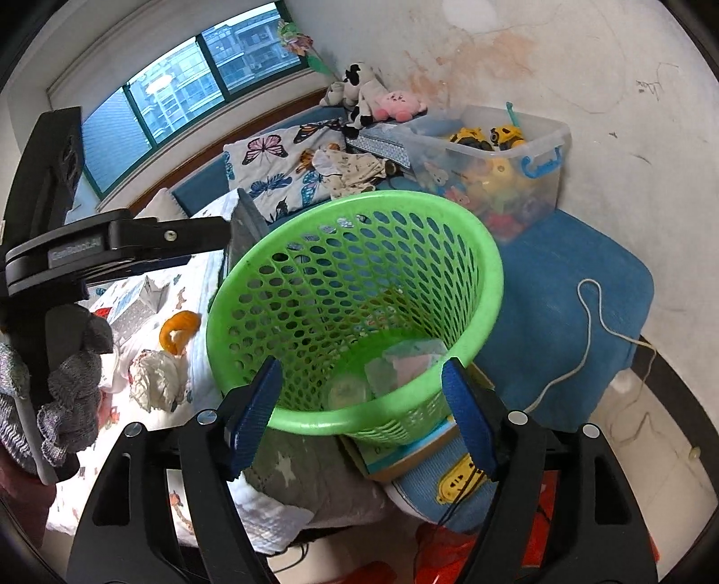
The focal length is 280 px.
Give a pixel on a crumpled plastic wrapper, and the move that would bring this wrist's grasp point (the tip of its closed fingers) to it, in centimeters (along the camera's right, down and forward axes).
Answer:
[405, 362], offset (5.8, 6.2, 23.6)

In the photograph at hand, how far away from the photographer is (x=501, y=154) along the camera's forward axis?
0.42 m

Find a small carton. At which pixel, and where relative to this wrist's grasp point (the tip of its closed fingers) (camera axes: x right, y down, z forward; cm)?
(137,303), offset (-32.3, -1.7, 17.3)

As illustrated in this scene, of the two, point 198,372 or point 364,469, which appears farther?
point 364,469

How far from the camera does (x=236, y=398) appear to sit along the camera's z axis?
0.08 meters

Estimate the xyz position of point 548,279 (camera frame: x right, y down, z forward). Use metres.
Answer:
(0.395, -0.022, 0.490)

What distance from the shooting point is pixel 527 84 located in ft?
1.57

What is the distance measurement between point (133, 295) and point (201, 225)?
31.9cm

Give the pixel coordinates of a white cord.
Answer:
[589,333]

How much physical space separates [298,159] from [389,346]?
40.78 inches

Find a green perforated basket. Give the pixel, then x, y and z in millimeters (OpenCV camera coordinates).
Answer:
[490, 251], at (98, -29, 193)

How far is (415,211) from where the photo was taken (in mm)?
291

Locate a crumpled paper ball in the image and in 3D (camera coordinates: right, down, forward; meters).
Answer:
[155,380], at (-0.182, 0.080, 0.185)

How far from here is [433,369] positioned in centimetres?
14.6

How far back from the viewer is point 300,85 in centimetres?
161.4

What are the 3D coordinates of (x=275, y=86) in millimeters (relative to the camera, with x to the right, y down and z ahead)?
(-629, -1495, 1552)

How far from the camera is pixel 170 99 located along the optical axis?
1.35 meters

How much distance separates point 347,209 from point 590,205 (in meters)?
0.66

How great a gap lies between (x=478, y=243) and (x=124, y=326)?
473 millimetres

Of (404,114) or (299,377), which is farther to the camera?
(404,114)

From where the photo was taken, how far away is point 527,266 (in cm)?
53.5

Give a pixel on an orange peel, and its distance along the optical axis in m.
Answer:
(180, 330), 0.244 m

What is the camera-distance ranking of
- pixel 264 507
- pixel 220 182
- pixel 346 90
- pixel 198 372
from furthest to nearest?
pixel 220 182
pixel 346 90
pixel 198 372
pixel 264 507
